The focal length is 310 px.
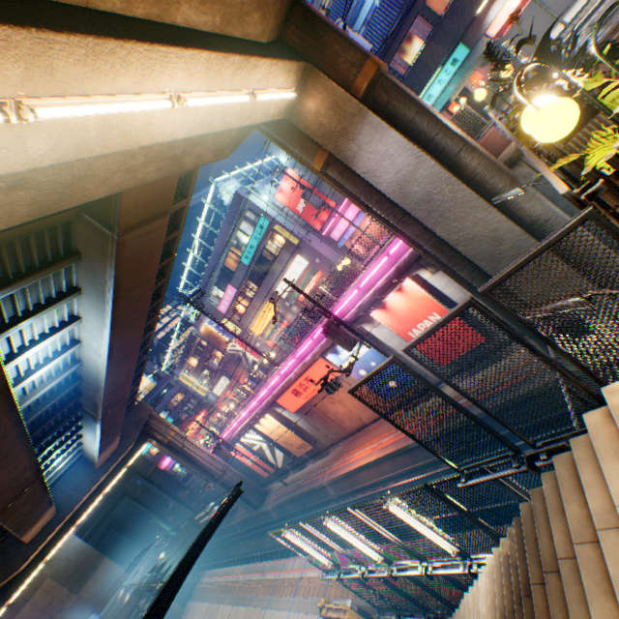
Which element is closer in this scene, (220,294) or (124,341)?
(124,341)

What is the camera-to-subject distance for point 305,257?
92.4 ft

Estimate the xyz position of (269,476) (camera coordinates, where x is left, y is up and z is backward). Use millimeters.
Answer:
(4039, -16787, -31141)

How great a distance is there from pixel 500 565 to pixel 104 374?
51.0 ft

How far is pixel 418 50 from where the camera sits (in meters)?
18.2

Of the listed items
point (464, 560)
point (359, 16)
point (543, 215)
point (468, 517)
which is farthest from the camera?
point (359, 16)

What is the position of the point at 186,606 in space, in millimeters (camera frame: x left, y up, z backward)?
(11872, -28633, -29797)

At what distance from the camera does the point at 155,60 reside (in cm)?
431

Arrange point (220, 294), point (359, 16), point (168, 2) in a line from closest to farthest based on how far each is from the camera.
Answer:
1. point (168, 2)
2. point (359, 16)
3. point (220, 294)

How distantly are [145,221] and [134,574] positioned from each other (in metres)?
21.6

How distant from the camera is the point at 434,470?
14273mm

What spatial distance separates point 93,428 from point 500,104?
1248 inches

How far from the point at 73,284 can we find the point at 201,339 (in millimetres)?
38251

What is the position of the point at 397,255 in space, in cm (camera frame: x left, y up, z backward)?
(-390, 239, -1377)

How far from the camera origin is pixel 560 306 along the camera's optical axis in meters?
3.20

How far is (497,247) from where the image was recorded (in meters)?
9.27

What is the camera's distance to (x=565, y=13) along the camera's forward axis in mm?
18922

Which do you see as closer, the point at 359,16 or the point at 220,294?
the point at 359,16

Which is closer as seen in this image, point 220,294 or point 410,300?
point 410,300

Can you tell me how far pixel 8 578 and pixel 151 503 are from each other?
30815 mm

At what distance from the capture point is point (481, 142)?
1048 centimetres

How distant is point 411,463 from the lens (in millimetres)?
16266

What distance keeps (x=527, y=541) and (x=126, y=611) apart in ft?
54.4
